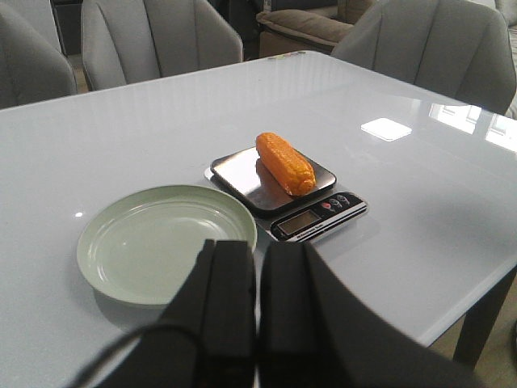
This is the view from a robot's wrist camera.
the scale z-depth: 49 centimeters.
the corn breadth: 4 centimeters.
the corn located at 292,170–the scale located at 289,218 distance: 6 centimeters.
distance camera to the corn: 49 centimeters.
